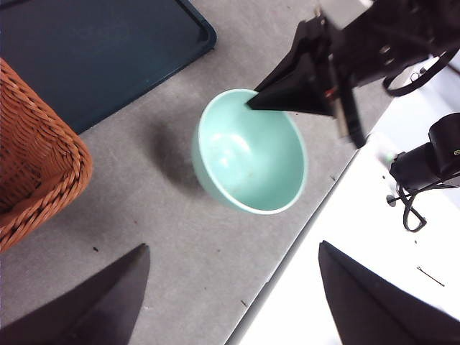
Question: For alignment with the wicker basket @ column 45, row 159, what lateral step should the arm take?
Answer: Left: 16.2 cm

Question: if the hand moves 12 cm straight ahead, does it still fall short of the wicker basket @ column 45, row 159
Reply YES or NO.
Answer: YES

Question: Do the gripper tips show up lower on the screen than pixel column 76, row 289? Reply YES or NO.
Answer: NO

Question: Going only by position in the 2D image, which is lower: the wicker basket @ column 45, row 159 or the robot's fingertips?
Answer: The robot's fingertips

